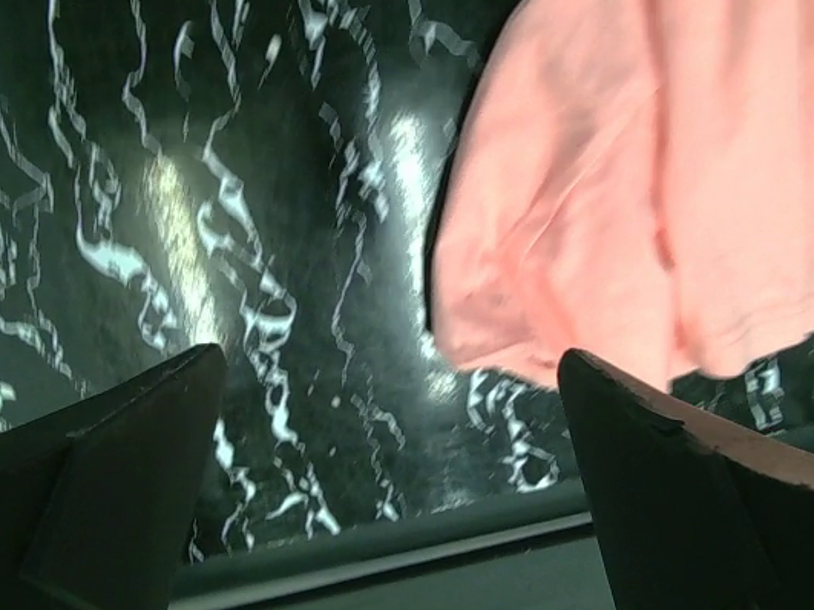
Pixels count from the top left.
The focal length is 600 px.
How far should you strafe to line up with the pink cloth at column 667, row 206?
12.3 centimeters to the right
What's the along-axis gap between the gripper tips and the pink cloth?
12.4 centimeters
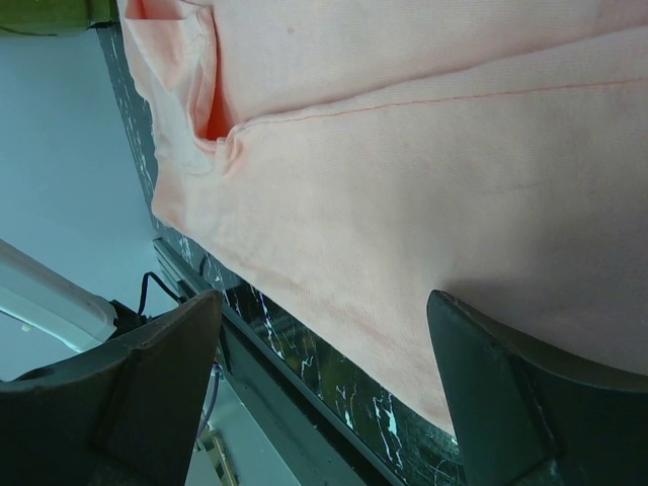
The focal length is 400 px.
How far should you strafe to line up with the pink cloth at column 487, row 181?
5.1 centimeters to the right
What's the along-axis gap between the gripper tips and the pink cloth?
1.2 centimeters
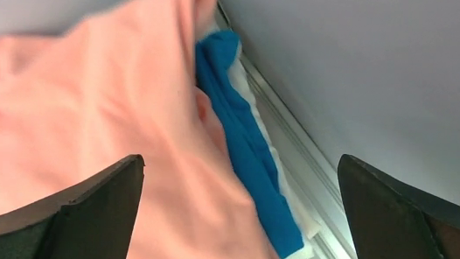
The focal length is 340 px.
How far should you strafe to line up with the cloth at column 72, row 102?
11.8 centimeters to the left
What's the along-axis gap between the gripper tips and the cloth at column 72, row 102?
8.1 centimeters
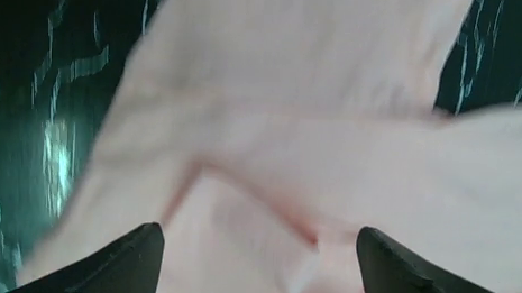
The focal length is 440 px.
How far should you strafe to line up with the pink cloth at column 253, row 136?
0.7 centimeters to the left
What's the along-axis gap between the gripper tips and the pink cloth at column 253, row 136?
13.4 centimeters
